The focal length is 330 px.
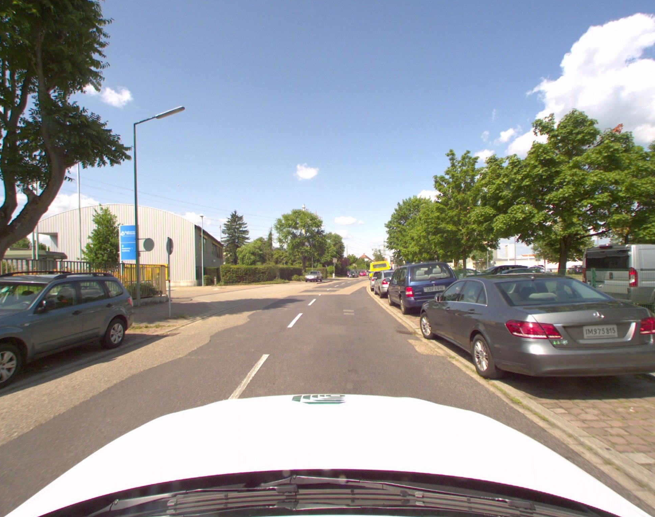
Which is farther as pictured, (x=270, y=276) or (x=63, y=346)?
(x=270, y=276)

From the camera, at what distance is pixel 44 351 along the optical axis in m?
5.37

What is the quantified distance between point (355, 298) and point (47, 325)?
537 inches

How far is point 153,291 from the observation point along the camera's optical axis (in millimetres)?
19452

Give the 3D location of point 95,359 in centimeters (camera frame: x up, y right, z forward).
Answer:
(-191, -445, 598)

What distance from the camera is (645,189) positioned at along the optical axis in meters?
10.3

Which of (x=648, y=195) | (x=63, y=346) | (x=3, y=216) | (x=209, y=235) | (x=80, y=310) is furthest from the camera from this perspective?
(x=209, y=235)

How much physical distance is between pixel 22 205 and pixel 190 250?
28755 mm

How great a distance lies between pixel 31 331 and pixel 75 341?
107cm

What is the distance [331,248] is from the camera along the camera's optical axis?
245 feet

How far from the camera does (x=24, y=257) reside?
366 inches

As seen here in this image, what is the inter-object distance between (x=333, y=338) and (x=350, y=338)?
38 centimetres

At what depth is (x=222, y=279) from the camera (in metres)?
39.4

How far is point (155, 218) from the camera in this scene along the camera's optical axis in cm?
3695

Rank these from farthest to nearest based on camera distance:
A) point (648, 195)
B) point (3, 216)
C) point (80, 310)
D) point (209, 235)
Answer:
1. point (209, 235)
2. point (648, 195)
3. point (3, 216)
4. point (80, 310)

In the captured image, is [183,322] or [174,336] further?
[183,322]

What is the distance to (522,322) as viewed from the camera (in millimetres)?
4013

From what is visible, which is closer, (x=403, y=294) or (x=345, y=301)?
(x=403, y=294)

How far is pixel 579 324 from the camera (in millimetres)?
3952

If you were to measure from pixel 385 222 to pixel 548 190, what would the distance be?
4160 cm

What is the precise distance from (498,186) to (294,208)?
45.9 m

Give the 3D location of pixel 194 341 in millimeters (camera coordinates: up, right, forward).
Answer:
(-1837, -2969, 7081)

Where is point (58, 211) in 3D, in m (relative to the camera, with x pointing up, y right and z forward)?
(5.06, -29.71, 34.88)
